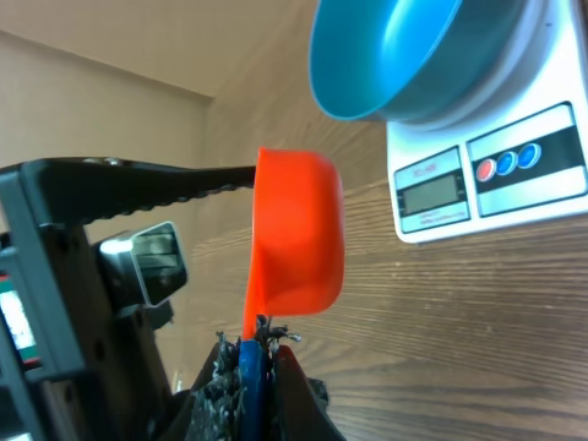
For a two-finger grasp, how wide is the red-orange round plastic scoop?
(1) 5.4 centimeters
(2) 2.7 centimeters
2
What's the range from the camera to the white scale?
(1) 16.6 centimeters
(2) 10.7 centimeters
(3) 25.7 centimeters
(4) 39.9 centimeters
3
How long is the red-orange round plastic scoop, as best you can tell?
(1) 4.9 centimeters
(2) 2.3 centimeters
1
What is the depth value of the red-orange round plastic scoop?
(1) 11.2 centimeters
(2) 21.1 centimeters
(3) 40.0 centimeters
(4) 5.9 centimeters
1
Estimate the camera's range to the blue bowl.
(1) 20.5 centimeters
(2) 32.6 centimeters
2
